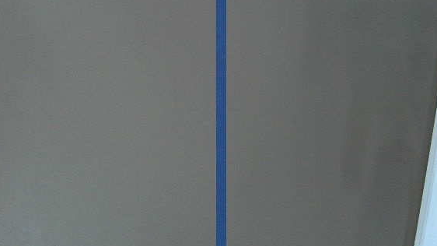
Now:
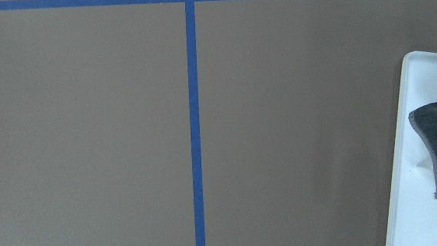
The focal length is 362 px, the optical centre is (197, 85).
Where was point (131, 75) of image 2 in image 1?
[154, 47]
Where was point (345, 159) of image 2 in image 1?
[378, 148]
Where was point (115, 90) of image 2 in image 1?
[136, 62]
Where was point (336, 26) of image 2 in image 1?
[378, 5]
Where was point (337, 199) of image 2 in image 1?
[367, 189]
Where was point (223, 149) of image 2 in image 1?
[249, 131]
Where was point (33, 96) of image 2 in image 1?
[47, 64]
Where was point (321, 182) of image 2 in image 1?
[351, 171]
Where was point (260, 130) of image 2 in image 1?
[289, 112]
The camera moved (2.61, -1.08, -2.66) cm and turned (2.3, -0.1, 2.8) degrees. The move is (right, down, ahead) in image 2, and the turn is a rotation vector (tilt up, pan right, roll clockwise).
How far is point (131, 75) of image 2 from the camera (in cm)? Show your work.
Match in image 1: (154, 47)
Lens distortion: small
Without the rotation = (154, 47) rotated by (-2.3, 0.1, -2.8) degrees = (153, 64)
Parallax in x = 153 - 131 = 22 px
Pixels from centre = 153 - 197 = -44 px
Depth = (focal length × move right - pixels from centre × move ahead) / parallax = (362 × 2.61 - (-44) × (-2.66)) / 22 = (944.82 - 117.04) / 22 = 827.78 / 22 = 37.6 cm
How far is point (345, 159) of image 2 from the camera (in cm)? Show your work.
Match in image 1: (378, 148)
Lens distortion: small
Without the rotation = (378, 148) rotated by (-2.3, 0.1, -2.8) degrees = (383, 154)
Parallax in x = 383 - 345 = 38 px
Pixels from centre = 383 - 197 = 186 px
Depth = (focal length × move right - pixels from centre × move ahead) / parallax = (362 × 2.61 - 186 × (-2.66)) / 38 = (944.82 - (-494.76)) / 38 = 1439.58 / 38 = 37.9 cm
